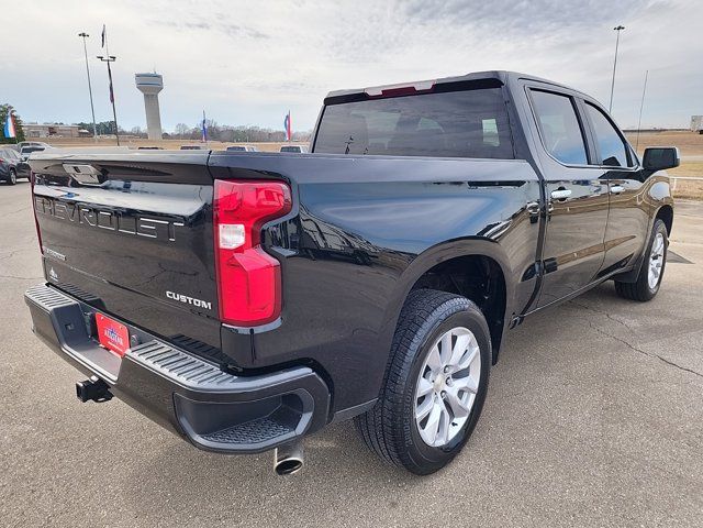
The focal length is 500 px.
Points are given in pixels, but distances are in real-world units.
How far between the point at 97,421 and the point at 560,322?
3.73 metres

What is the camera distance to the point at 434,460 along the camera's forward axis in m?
2.33

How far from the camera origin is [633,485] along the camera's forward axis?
231cm

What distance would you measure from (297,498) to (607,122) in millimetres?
3683

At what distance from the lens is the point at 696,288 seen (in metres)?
5.58

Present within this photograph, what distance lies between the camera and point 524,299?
3045mm

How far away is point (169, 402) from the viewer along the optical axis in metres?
1.72

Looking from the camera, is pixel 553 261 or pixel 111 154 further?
pixel 553 261

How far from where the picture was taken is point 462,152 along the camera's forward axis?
3090 millimetres

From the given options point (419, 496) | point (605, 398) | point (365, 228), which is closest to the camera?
point (365, 228)

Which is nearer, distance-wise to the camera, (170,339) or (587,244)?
(170,339)

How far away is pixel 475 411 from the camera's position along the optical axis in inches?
101

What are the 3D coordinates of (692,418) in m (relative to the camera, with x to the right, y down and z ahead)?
(1.96, 0.88, 2.88)

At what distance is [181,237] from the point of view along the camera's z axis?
1743 mm

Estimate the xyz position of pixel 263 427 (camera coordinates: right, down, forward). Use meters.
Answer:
(-0.31, 0.58, 1.78)

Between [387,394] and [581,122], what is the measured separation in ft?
8.65

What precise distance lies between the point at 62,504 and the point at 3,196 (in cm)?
1811

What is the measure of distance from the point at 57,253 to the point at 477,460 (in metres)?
2.37

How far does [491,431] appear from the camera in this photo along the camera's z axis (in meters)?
2.76

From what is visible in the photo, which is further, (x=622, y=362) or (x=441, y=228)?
(x=622, y=362)

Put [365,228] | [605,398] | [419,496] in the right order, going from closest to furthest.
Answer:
[365,228]
[419,496]
[605,398]

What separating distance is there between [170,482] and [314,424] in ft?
3.16

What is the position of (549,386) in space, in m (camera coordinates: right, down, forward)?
(1.30, 0.80, 3.29)
